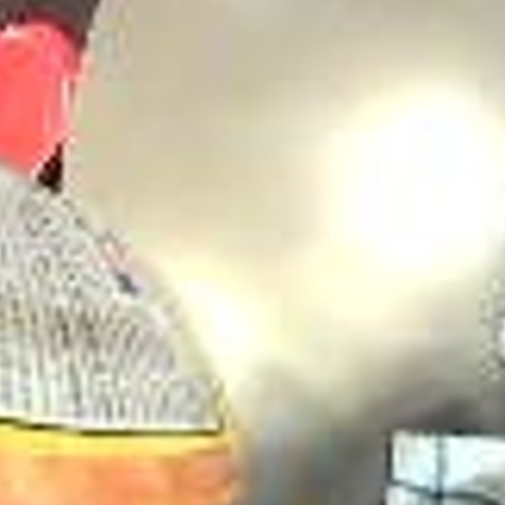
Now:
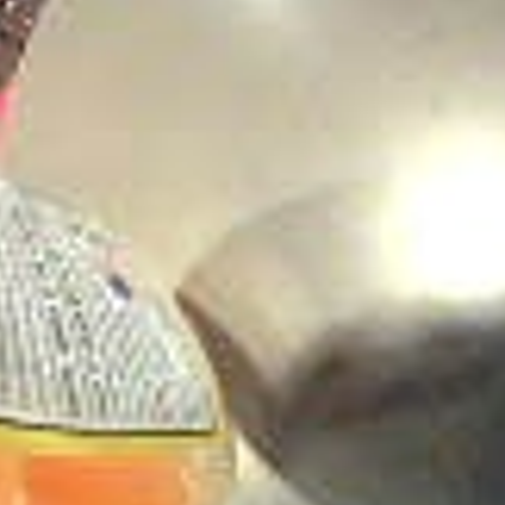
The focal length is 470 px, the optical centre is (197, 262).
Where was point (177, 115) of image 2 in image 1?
[243, 112]
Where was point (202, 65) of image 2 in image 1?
[259, 79]
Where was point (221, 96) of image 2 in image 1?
[275, 103]
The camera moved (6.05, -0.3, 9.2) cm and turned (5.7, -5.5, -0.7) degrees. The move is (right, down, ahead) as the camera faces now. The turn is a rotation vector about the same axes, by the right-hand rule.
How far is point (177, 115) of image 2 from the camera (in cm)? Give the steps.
In image 1: (243, 112)
Lens distortion: small
With the camera's turn undone = (243, 112) rotated by (-5.7, 5.5, 0.7) degrees = (289, 161)
Shift in x = 289 - 177 = 112 px
Pixels from centre = 289 - 197 = 92 px
Depth = (focal length * move right - pixels from centre * move ahead) / shift = (470 * 6.05 - 92 * 9.2) / 112 = (2843.5 - 846.4) / 112 = 1997.1 / 112 = 17.8 cm
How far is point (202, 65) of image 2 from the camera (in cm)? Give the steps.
In image 1: (259, 79)
Lens distortion: too large to triangulate
Depth by eye ≈ 17.6 cm
